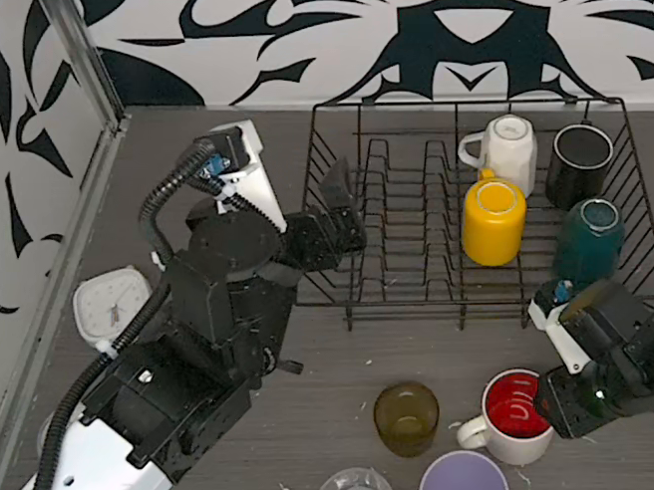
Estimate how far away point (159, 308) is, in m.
0.52
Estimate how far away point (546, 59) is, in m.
1.21
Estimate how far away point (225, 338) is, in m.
0.52
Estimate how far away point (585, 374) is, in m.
0.72
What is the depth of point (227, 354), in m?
0.51
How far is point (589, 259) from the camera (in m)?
0.97
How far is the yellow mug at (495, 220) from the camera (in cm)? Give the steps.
Edge pixels: (495, 174), (495, 267)
Physical size ≈ 12.9 cm
Apparent size = 267 - 174 = 93 px
Focal length ≈ 760 px
Distance = focal length · physical size / apparent size = 760 · 12.9 / 93 = 105.4 cm
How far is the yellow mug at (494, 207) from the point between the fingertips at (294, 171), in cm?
33.5
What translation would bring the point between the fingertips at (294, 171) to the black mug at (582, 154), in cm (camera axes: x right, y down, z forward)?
32.6, -2.9, 32.4
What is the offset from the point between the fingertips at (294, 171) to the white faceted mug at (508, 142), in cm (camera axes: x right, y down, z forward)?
22.6, -4.5, 31.8
